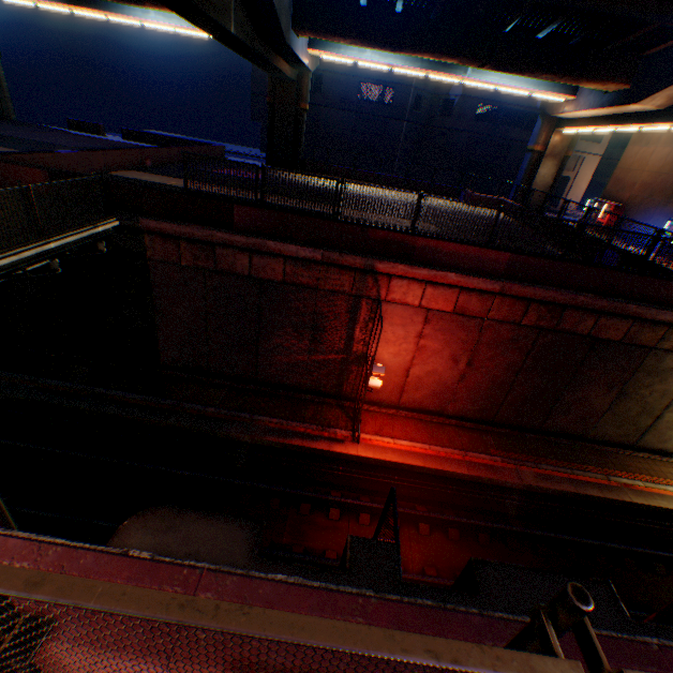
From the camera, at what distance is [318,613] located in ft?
6.94

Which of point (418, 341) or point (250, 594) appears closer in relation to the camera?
point (250, 594)

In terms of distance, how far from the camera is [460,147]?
3771 cm

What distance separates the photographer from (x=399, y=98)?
36.0 m

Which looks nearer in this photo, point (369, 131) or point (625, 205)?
point (625, 205)

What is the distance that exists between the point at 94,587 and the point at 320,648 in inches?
60.6

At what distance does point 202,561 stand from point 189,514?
518mm

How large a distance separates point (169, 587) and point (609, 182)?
3636cm

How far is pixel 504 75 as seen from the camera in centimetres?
2211

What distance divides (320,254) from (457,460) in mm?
8938

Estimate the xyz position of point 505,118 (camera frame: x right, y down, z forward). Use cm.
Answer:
(1798, -2323, 3665)

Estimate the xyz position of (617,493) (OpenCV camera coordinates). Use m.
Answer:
(10.28, 5.74, 12.51)

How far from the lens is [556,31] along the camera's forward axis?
16855 mm

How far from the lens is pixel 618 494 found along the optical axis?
40.9 feet

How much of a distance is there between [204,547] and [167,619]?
2.82 meters

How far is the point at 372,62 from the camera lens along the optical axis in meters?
22.6

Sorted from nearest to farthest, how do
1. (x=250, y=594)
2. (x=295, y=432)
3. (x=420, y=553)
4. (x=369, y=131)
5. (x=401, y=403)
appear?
(x=250, y=594) < (x=420, y=553) < (x=295, y=432) < (x=401, y=403) < (x=369, y=131)

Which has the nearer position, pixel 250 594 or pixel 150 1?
pixel 250 594

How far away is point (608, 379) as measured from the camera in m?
13.0

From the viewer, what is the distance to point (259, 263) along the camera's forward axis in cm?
1174

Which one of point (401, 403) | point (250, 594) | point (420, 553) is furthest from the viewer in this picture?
point (401, 403)

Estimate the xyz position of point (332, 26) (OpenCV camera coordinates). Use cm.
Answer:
(-20, -1572, 1745)

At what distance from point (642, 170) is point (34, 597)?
3444 cm
